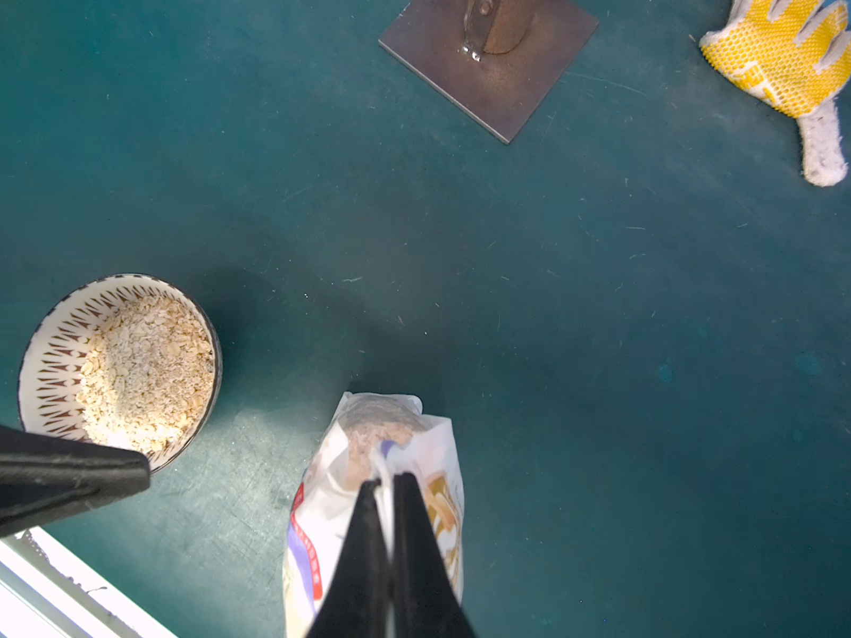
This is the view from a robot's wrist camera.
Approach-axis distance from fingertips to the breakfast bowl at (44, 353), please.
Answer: 4.7 in
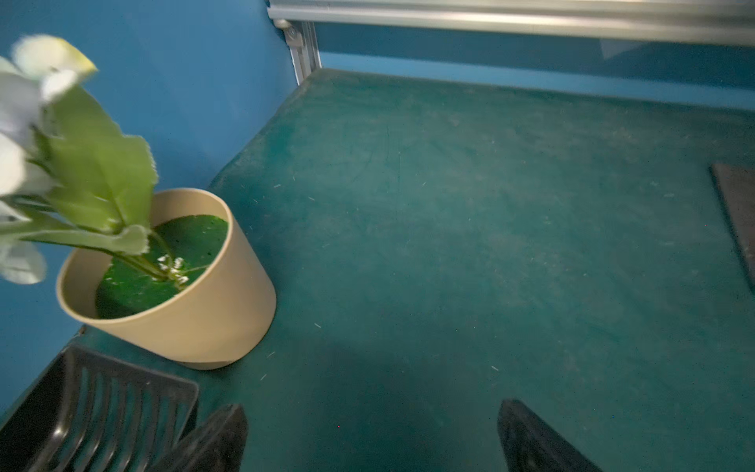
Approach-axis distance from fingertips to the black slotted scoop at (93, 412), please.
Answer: 1.4 in
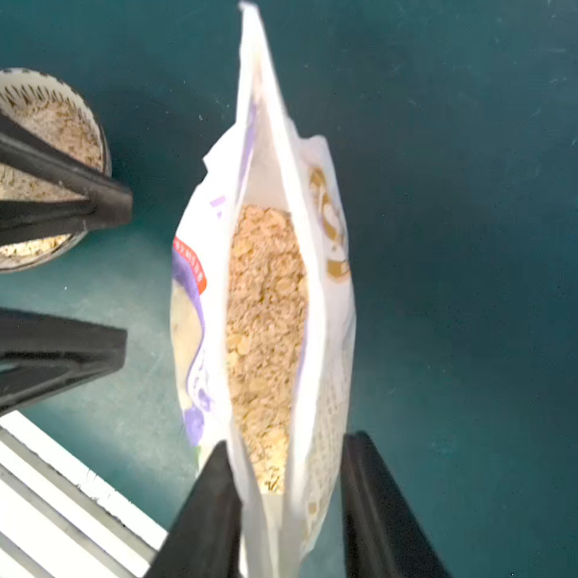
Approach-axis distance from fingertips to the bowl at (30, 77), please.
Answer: 7.9 in
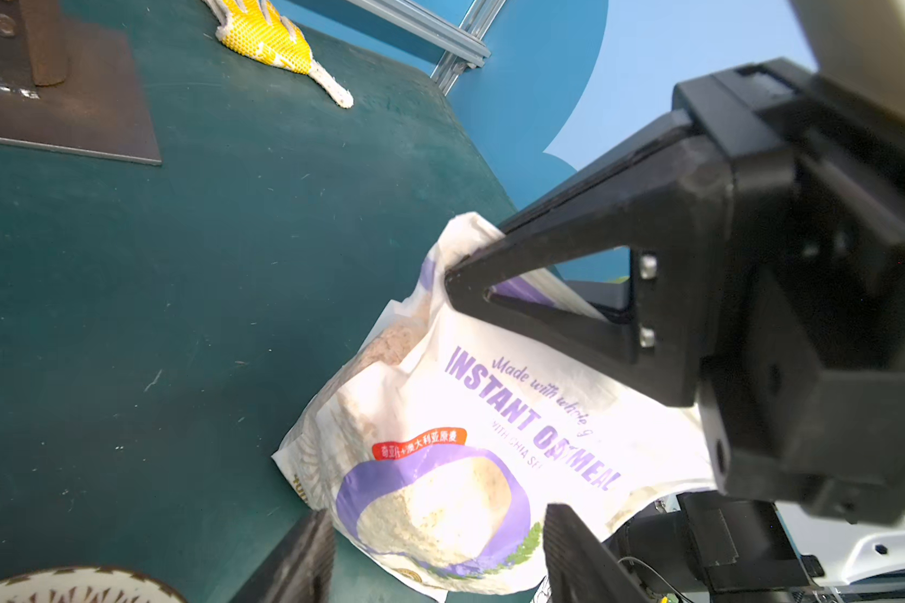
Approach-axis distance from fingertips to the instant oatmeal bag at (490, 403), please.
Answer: 1.9 in
